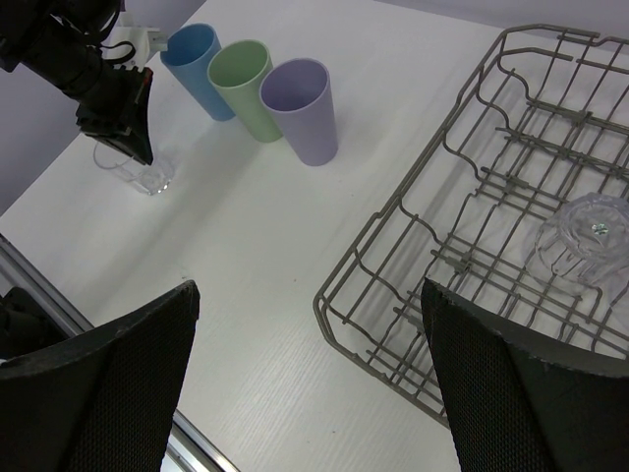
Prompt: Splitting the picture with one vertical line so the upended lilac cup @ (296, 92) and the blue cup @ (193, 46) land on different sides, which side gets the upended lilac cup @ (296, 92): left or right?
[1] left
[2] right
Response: 2

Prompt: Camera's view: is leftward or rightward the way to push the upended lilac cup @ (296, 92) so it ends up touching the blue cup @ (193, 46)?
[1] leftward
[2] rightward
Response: 1

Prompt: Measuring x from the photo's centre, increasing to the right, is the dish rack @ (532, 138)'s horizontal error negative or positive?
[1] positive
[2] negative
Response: 1

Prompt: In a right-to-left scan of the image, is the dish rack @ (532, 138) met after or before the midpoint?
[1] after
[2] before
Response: 2

